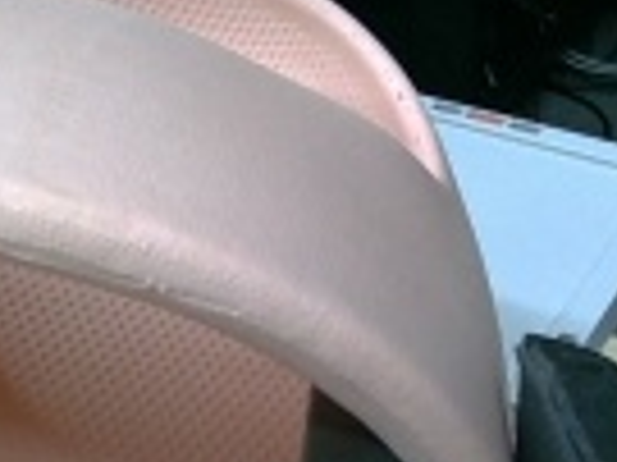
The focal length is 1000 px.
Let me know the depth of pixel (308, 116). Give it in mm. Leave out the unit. 95
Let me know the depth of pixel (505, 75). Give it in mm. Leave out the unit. 1928
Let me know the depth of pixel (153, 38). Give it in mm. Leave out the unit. 94
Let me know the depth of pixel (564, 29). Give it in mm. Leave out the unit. 1984
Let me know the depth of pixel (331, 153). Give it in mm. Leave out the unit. 93
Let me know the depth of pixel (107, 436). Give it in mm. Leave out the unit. 173
